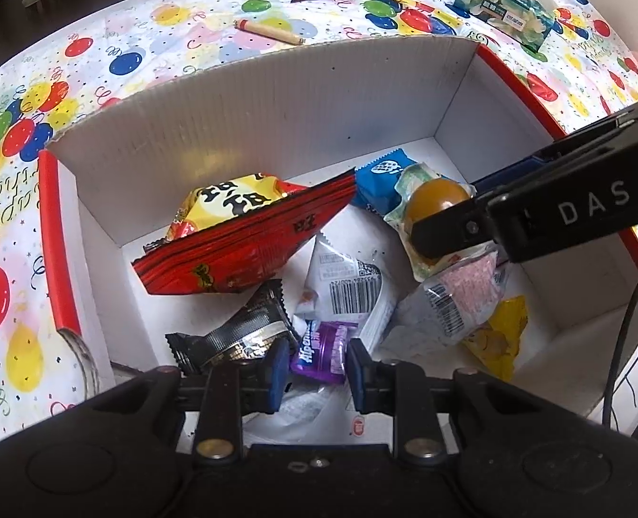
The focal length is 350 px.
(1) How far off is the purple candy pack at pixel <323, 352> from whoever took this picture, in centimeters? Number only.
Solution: 16.7
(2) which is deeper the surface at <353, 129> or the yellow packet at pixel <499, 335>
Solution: surface at <353, 129>
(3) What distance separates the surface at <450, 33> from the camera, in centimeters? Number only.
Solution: 38.9
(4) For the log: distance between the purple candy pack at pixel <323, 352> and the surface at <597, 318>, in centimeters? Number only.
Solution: 19.5
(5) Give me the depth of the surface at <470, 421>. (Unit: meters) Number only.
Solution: 0.070
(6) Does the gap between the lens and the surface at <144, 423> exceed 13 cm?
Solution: No.
